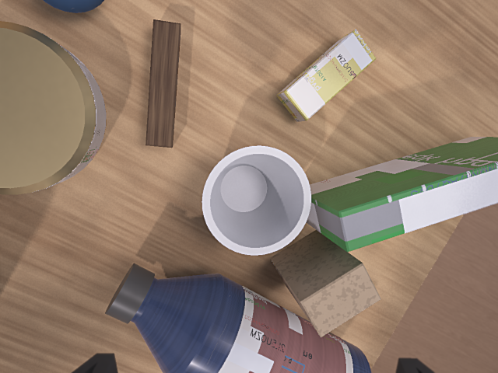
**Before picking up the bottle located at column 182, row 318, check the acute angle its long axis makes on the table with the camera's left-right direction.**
About 32°.

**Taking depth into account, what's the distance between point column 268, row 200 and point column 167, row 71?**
About 4 inches.

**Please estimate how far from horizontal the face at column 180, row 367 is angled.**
About 36°.

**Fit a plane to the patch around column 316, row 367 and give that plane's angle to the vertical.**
About 53°.

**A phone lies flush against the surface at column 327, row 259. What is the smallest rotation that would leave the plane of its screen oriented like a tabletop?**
About 90°.

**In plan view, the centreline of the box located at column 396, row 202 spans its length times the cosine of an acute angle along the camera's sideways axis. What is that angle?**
About 15°.

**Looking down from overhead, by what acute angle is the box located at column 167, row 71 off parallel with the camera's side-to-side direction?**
About 84°.

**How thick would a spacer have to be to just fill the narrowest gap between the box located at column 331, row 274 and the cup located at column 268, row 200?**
About 1 inch.

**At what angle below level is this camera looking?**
About 77°.

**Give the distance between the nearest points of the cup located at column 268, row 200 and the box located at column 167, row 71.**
About 1 inch.

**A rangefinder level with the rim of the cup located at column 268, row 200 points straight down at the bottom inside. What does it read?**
About 2 inches.

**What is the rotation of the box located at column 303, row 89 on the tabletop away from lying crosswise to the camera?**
About 41°.

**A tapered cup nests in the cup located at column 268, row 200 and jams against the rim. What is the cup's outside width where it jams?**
About 2 inches.

